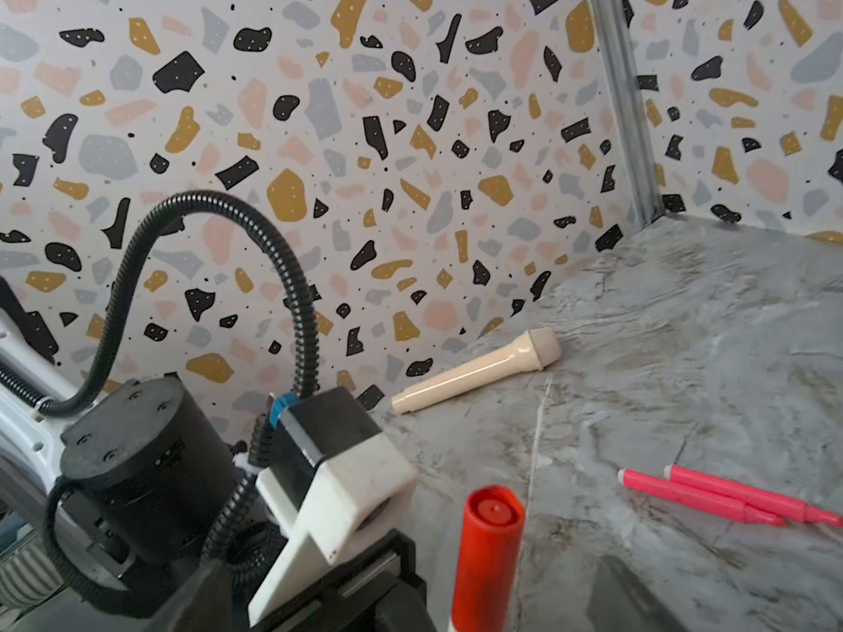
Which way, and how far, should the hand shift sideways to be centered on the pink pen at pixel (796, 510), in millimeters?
Right by 284 millimeters
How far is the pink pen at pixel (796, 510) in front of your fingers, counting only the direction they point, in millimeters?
~198 millimeters
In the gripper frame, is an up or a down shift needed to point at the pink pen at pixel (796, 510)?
Down
